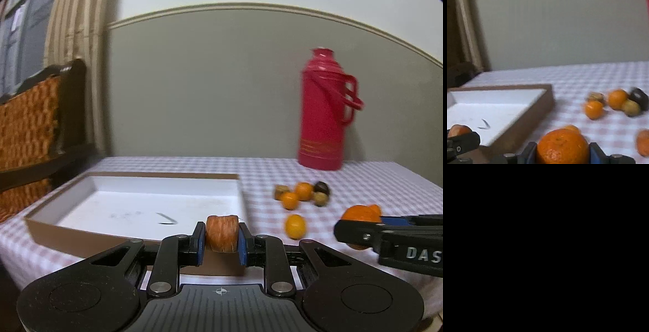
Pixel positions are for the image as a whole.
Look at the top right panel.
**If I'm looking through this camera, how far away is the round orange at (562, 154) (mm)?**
117 mm.

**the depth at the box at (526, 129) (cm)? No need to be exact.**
31 cm.

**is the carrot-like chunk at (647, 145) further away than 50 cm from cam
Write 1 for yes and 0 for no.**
0

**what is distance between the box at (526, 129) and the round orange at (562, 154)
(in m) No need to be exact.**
0.20 m.

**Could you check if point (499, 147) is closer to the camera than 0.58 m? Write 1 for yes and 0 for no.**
1

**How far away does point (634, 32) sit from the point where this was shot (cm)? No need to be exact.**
59 cm.

